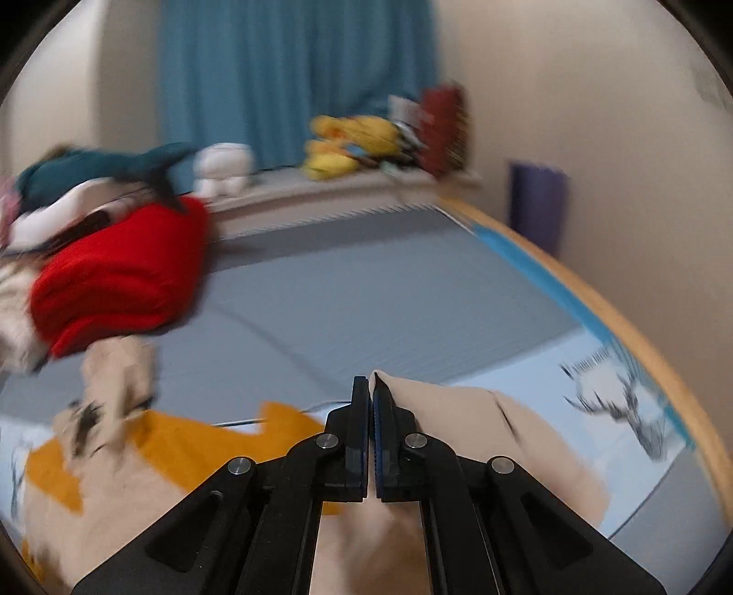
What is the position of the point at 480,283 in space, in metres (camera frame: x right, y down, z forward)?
(0.248, -0.060, 0.587)

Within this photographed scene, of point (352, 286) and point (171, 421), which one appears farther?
point (352, 286)

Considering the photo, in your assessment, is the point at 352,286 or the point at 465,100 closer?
the point at 352,286

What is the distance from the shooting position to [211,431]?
324 millimetres

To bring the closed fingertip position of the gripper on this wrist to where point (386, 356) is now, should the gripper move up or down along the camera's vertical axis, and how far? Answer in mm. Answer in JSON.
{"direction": "down", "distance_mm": 36}

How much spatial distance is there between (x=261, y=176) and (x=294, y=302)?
3.071 feet

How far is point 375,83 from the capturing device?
1244mm

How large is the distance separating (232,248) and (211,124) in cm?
98.3

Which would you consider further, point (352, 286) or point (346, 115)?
point (346, 115)

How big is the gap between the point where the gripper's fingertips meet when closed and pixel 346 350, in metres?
0.332

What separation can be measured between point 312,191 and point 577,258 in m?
0.965

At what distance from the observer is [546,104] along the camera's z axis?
2.179 feet

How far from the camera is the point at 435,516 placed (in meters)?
0.050

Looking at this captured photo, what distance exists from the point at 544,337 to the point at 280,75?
1.665m

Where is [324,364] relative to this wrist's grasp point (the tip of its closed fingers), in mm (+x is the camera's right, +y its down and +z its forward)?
(-69, 48, 307)

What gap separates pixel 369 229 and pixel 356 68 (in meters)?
1.167

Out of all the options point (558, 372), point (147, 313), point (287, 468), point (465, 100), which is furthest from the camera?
point (465, 100)

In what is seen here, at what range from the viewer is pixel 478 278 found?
0.602m

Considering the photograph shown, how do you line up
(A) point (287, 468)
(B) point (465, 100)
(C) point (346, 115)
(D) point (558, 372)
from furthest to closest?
(C) point (346, 115), (B) point (465, 100), (D) point (558, 372), (A) point (287, 468)

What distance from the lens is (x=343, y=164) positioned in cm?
89.4

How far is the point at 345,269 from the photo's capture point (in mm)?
671

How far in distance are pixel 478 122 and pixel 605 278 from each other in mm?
739

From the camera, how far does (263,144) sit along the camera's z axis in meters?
1.313

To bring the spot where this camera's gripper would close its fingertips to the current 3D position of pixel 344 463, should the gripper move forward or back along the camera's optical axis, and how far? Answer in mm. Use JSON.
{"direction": "back", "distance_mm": 56}

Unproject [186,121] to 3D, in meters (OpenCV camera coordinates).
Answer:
(-1.025, -1.066, 1.087)

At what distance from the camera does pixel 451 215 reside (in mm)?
934

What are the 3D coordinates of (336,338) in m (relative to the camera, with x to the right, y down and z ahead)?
(-0.053, 0.048, 0.482)
